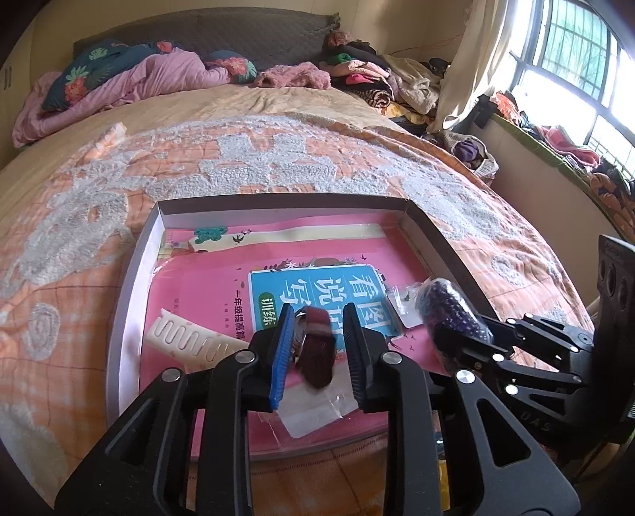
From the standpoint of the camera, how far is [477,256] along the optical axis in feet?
0.952

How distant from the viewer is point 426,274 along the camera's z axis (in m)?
0.253

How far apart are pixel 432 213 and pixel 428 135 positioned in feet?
4.531

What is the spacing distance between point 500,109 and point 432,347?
1969 mm

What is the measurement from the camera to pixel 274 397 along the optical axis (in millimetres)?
65

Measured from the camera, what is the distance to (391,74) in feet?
4.155

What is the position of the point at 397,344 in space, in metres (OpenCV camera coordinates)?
(0.067, 0.076, 0.186)

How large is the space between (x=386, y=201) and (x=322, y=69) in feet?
5.659

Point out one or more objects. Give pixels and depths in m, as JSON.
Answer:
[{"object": "bed", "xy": [278, 158], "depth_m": 0.396}, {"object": "box", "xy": [135, 278], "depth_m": 0.157}, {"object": "blue booklet", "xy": [318, 289], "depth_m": 0.210}]

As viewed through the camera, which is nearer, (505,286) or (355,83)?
(505,286)

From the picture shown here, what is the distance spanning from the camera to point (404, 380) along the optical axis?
65mm

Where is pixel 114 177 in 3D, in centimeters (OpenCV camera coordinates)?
(-33.8, -12.7, 29.0)

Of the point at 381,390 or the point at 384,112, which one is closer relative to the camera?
the point at 381,390

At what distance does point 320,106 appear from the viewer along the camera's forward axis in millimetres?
802

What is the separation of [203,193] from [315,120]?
0.426 metres

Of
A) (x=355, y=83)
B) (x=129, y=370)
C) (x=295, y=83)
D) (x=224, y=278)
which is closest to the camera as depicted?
(x=129, y=370)

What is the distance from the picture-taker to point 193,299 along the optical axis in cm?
18.3

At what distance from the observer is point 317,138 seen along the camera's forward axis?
50.3 centimetres
